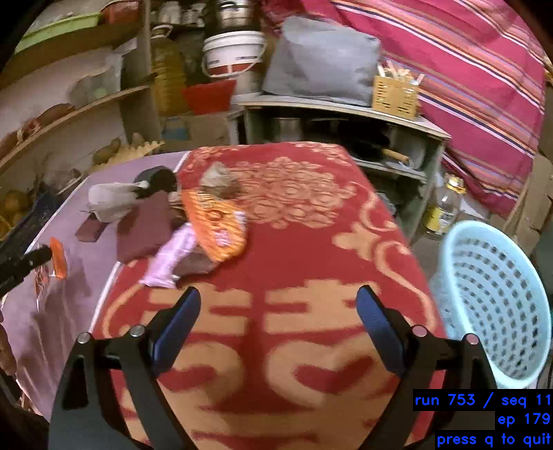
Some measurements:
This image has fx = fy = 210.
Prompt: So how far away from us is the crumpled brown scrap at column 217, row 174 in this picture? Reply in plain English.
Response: 0.27 metres from the camera.

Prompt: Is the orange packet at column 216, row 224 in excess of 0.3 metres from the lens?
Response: Nope.

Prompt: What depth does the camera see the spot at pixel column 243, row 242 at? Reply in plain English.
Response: I'd say 0.21 metres.

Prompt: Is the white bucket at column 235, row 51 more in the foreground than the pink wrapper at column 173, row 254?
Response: Nope.

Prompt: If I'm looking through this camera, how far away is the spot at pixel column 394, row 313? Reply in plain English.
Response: Roughly 0.08 metres from the viewpoint.

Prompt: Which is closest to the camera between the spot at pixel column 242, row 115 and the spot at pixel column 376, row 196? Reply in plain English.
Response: Should be the spot at pixel column 376, row 196.

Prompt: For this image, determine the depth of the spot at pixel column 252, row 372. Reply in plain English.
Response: Roughly 0.13 metres.

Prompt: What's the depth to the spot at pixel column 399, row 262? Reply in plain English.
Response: Approximately 0.19 metres.

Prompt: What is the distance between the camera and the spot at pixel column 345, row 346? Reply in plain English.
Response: The camera is 0.14 metres from the spot at pixel column 345, row 346.

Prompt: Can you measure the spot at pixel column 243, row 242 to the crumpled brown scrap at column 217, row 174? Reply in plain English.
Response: They're about 0.12 metres apart.

